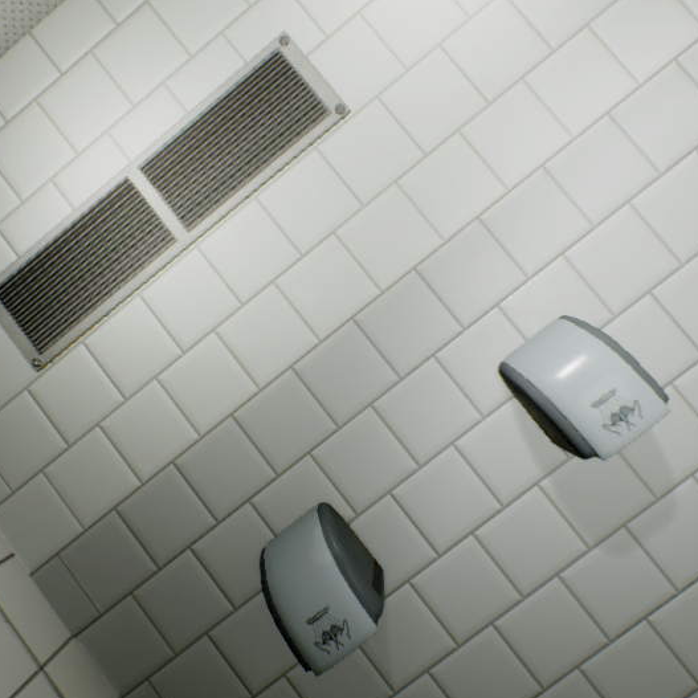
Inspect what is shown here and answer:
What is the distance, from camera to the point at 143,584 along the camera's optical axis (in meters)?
1.42

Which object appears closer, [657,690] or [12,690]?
[12,690]

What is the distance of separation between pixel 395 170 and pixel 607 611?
149 centimetres

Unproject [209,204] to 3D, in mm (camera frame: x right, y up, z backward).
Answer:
(-450, 469, -1340)

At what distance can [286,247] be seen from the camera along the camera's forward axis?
4.41 ft

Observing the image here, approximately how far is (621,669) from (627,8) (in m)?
2.00

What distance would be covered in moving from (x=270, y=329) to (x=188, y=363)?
0.29m

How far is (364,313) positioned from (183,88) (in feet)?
3.13

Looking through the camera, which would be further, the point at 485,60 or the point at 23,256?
the point at 23,256

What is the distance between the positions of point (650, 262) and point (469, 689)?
1417 mm

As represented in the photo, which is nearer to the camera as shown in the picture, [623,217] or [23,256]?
[623,217]

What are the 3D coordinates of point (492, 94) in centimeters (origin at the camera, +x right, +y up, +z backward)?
(45, 79, -128)

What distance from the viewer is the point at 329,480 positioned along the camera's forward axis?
1.37m

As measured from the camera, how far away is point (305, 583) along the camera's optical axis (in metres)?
1.20

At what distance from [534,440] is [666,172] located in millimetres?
903

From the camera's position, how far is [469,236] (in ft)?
4.29

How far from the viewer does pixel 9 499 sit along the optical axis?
56.8 inches

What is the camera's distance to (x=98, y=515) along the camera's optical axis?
4.67 feet

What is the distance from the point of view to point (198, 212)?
134 cm

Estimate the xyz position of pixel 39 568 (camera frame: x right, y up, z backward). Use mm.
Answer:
(-1034, -729, -1445)

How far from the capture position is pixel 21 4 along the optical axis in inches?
50.5
